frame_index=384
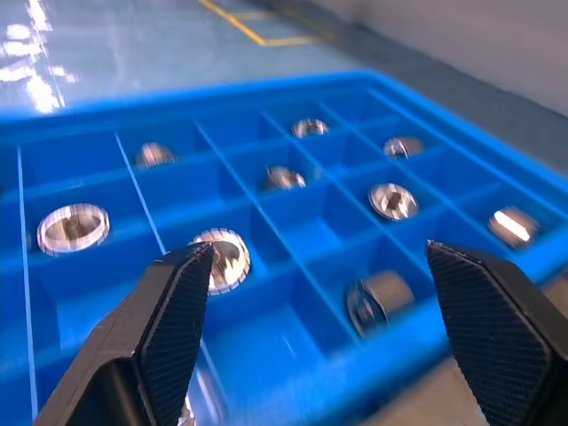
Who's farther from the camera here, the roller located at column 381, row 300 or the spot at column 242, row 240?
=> spot at column 242, row 240
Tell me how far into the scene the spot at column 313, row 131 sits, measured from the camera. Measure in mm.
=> 288
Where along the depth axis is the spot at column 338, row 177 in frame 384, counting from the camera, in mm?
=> 238
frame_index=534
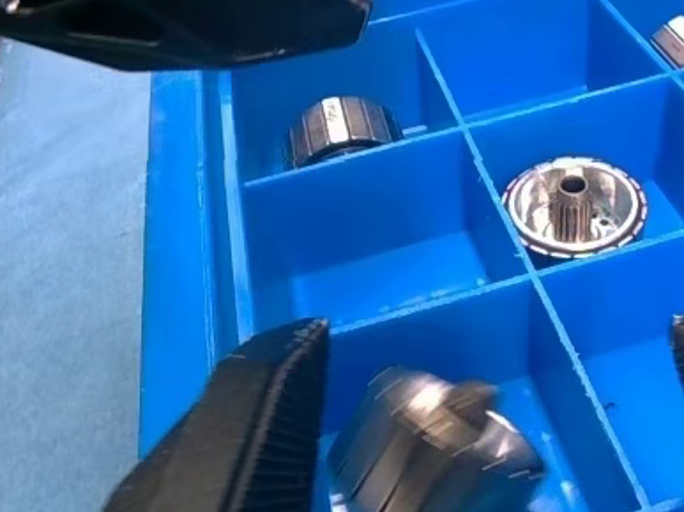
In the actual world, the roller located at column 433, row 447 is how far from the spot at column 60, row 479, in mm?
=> 101
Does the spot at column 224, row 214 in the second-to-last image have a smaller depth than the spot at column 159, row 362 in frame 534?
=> Nope.
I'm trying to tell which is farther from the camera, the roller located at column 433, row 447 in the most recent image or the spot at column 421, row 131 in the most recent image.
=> spot at column 421, row 131 in the most recent image
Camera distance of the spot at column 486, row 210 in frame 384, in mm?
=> 236
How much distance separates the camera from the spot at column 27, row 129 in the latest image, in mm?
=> 288
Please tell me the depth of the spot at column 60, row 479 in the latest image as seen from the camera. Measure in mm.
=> 176
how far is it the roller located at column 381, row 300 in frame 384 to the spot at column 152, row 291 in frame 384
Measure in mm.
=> 131
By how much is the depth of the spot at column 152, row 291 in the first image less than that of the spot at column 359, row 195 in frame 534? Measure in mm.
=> 109
